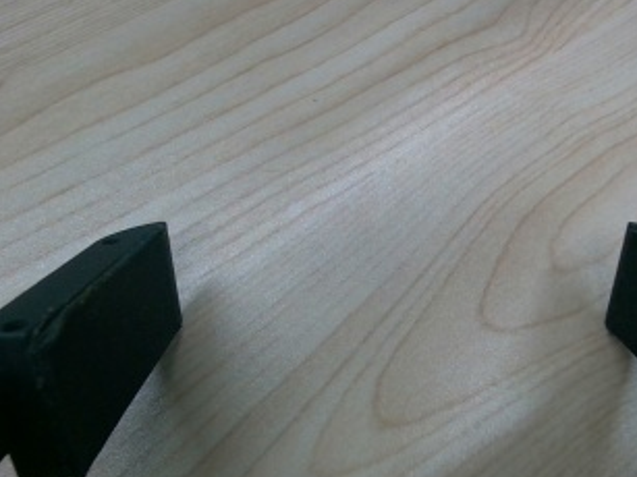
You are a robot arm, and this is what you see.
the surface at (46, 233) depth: 0.12 metres
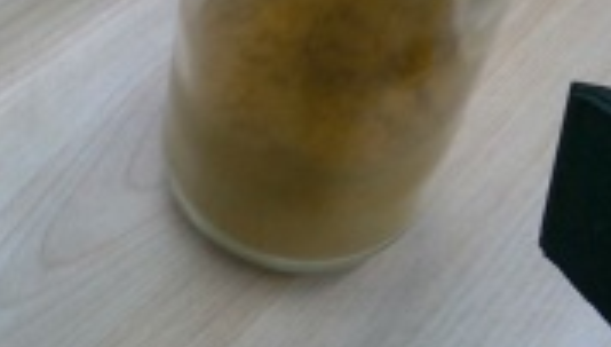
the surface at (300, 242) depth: 0.18 metres
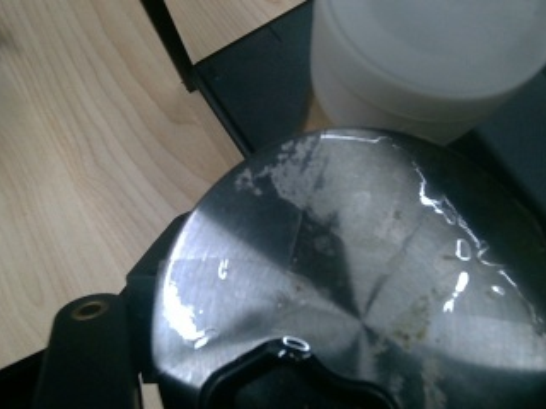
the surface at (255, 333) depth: 0.06 metres
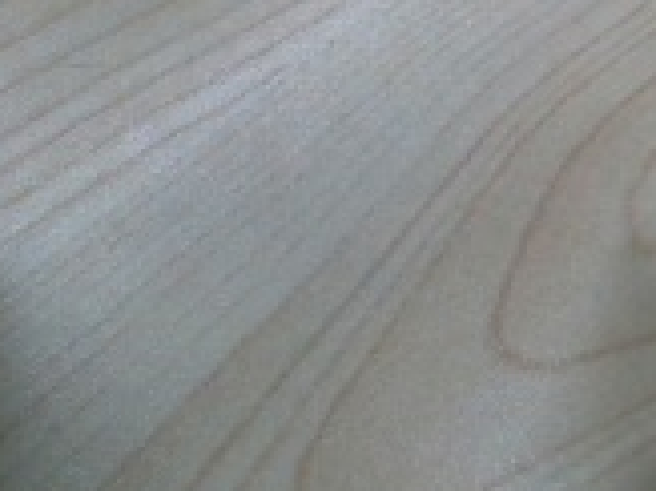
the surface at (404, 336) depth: 0.11 metres
